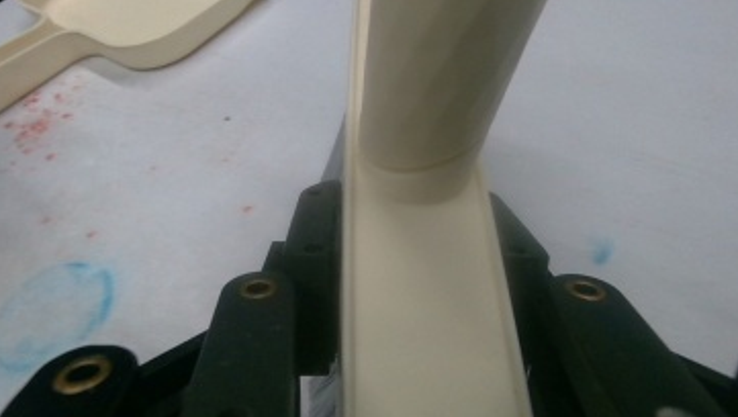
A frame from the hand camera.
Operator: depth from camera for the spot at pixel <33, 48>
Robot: 26.0 centimetres.
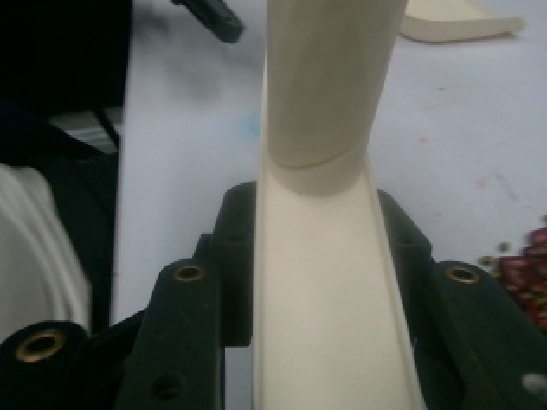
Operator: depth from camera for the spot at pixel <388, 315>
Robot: 7.0 centimetres.
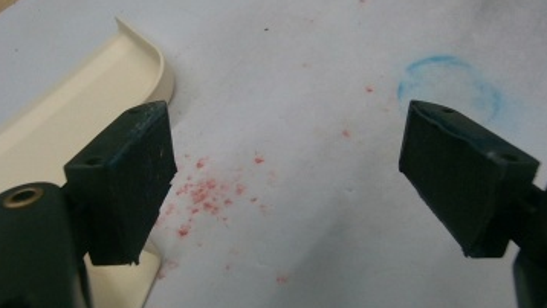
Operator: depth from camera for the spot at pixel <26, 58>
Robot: 27.2 centimetres.
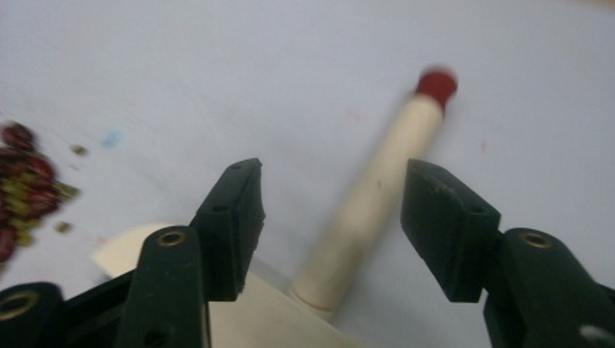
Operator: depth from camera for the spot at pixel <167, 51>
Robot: 21.5 centimetres.
